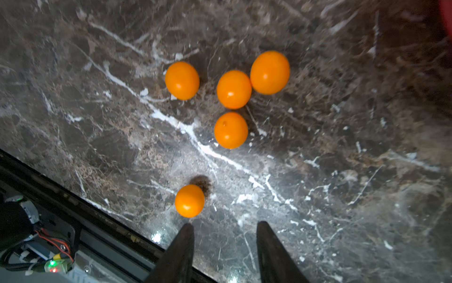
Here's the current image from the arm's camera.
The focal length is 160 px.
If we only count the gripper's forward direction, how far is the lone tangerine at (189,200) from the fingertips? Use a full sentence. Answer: Only counting the approach direction, the lone tangerine at (189,200) is forward of the fingertip plane by 2.4 inches.
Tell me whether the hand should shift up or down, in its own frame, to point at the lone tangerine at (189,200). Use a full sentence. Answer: In the gripper's own frame, the vertical direction toward the lone tangerine at (189,200) is down.
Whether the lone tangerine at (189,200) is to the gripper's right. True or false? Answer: false
